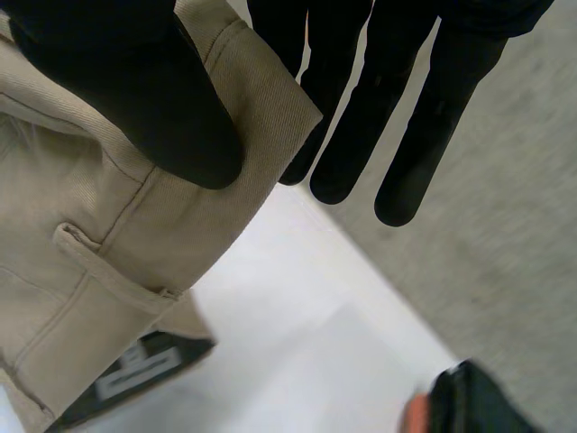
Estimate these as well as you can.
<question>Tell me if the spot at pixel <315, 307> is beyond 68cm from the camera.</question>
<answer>nope</answer>
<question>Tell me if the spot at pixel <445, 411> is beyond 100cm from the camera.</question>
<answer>nope</answer>
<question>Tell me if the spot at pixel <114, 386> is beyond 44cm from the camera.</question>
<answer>nope</answer>
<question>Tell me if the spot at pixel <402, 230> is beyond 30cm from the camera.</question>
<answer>yep</answer>
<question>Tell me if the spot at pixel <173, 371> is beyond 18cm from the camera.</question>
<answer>yep</answer>
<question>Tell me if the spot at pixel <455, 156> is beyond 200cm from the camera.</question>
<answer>nope</answer>
